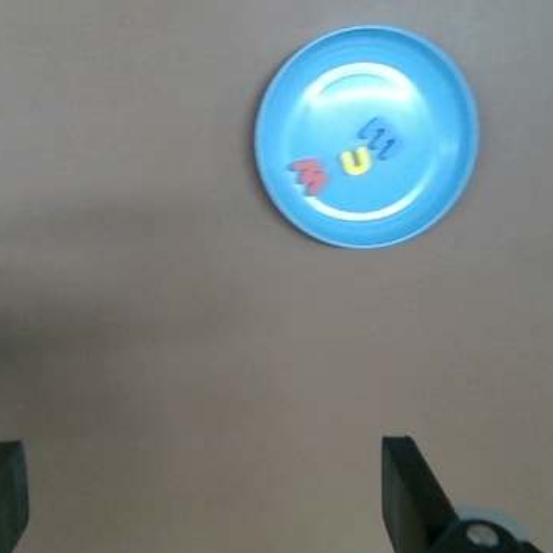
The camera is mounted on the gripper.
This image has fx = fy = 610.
1. Does the blue plate measure wider than 250 mm across? Write 1 for yes and 0 for no.
0
2. What's the depth to the blue plate?
about 555 mm
